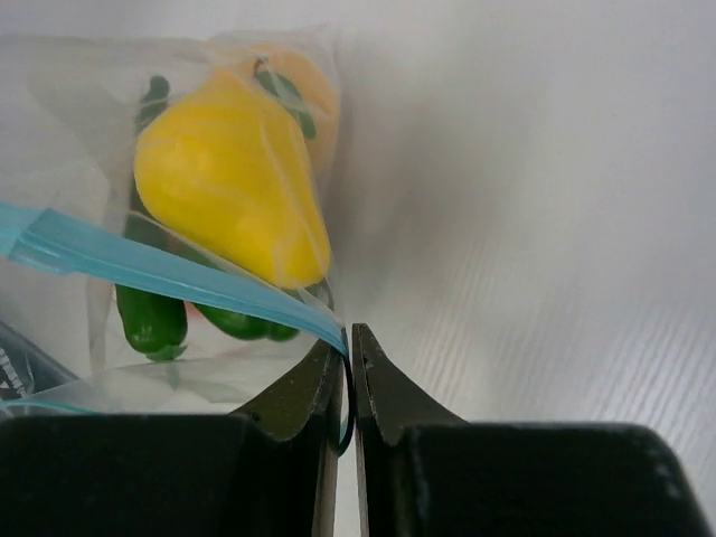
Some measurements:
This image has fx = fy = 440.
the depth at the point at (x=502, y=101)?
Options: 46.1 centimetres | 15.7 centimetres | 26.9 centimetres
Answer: 26.9 centimetres
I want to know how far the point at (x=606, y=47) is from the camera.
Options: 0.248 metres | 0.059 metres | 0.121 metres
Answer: 0.248 metres
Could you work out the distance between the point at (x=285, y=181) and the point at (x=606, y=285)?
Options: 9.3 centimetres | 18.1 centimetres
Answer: 18.1 centimetres
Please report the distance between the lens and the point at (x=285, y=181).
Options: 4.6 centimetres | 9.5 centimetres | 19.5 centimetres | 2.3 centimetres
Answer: 19.5 centimetres
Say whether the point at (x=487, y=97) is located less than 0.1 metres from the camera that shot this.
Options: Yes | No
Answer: No
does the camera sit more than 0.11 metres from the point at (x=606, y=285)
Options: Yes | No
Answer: Yes
